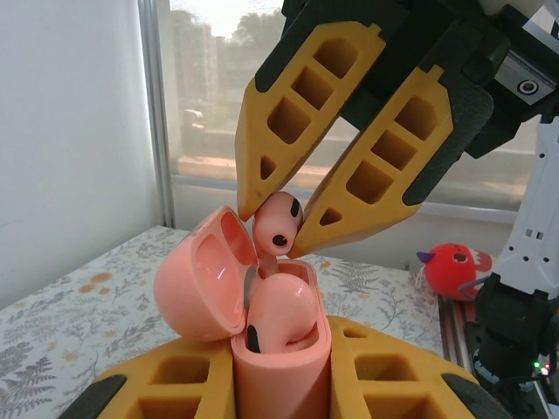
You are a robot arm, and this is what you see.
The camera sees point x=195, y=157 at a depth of 0.930 metres.
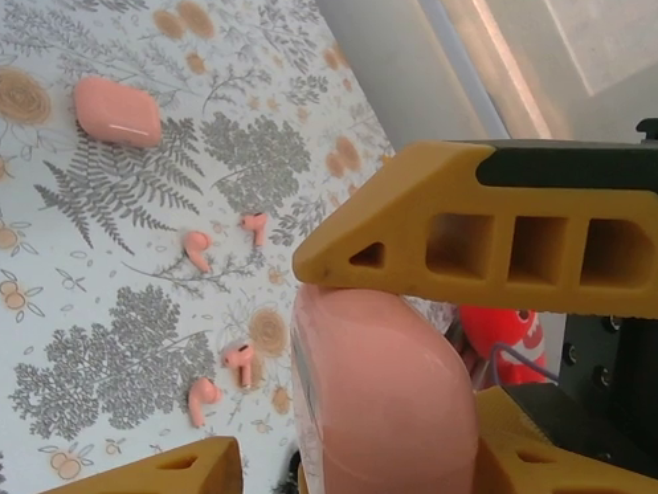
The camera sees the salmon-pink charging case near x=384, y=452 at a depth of 0.060 metres.
